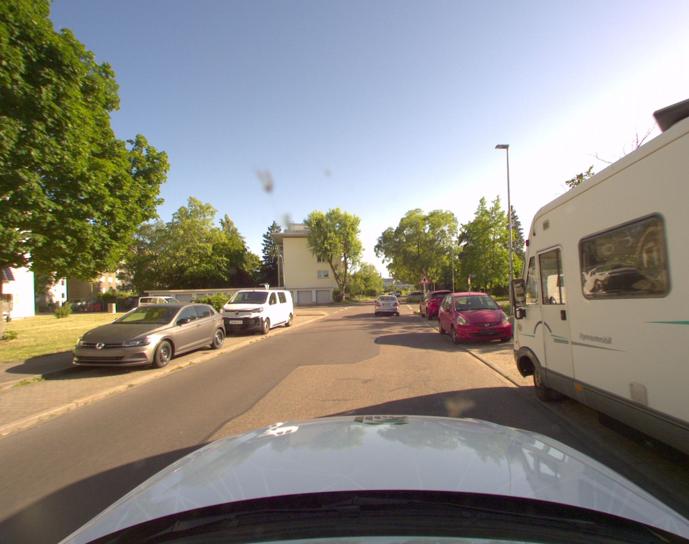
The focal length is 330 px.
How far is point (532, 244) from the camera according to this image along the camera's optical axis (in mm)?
4171

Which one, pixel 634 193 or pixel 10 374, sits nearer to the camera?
pixel 634 193

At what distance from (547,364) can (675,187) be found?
2528 mm

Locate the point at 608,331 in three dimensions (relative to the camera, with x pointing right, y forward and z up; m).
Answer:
(2.43, 2.74, -0.54)

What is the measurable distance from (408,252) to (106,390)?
47.7 meters

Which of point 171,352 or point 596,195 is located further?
point 171,352

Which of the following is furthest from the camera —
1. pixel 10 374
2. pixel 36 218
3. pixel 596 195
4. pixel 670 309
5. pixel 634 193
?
pixel 36 218

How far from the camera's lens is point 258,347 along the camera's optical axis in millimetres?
10605

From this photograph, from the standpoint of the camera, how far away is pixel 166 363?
7.89 metres

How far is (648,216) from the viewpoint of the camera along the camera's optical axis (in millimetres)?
2277

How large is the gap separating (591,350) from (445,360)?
172 inches

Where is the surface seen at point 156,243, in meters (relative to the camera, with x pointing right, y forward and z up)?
(-29.23, 55.36, 4.29)

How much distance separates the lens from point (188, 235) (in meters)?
58.8

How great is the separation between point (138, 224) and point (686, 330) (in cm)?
1536

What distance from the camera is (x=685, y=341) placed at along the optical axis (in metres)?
1.99

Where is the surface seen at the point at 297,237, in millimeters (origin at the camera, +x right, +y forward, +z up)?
(-8069, 60001, 5909)

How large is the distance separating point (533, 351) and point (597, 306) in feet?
5.06

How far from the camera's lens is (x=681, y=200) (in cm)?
201

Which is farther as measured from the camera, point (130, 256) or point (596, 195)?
point (130, 256)

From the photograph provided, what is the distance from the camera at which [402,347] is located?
9126mm

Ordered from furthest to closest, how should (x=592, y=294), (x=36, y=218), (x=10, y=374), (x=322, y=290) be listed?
(x=322, y=290), (x=36, y=218), (x=10, y=374), (x=592, y=294)

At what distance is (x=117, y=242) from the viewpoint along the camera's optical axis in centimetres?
1271

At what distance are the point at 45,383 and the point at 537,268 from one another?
909cm
